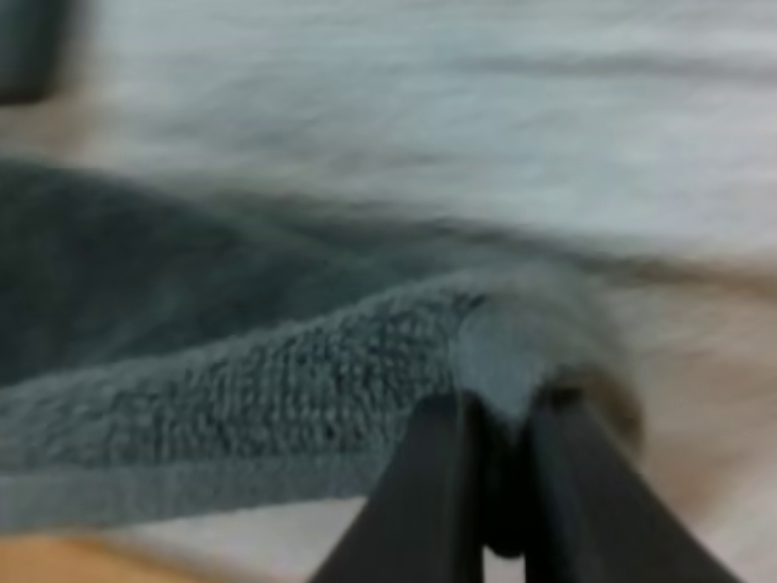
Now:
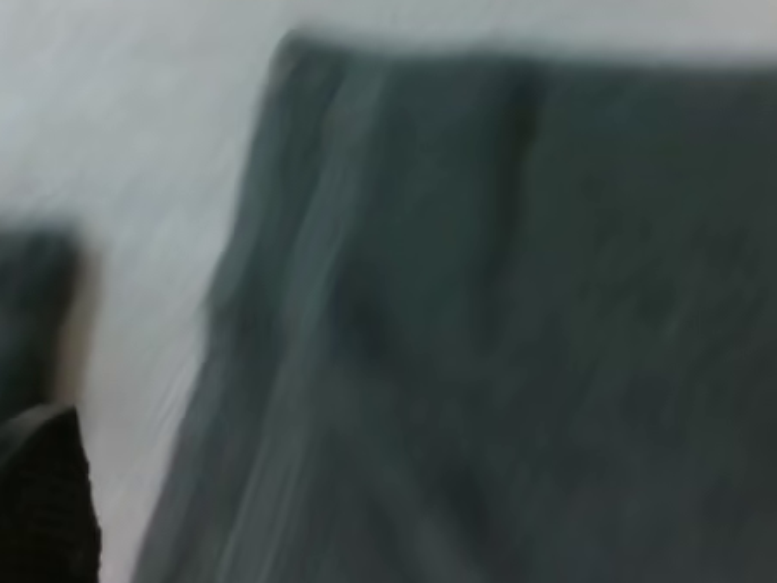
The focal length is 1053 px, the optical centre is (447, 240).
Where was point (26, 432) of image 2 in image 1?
on the gripper
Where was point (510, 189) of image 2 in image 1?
out of view
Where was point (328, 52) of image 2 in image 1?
out of view
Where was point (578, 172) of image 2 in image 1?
out of view
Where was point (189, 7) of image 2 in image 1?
out of view
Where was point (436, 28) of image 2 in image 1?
out of view
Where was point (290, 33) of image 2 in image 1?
out of view
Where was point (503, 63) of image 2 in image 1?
out of view
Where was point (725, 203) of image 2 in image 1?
out of view
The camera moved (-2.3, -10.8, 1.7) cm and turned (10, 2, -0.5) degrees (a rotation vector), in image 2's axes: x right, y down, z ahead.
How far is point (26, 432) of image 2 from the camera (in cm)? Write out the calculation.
Match in image 1: it moves with the camera, so can't triangulate
Estimated depth: about 9.0 cm
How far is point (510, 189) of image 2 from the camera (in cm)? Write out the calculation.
Match in image 1: out of view, so can't triangulate
Estimated depth: about 42.6 cm
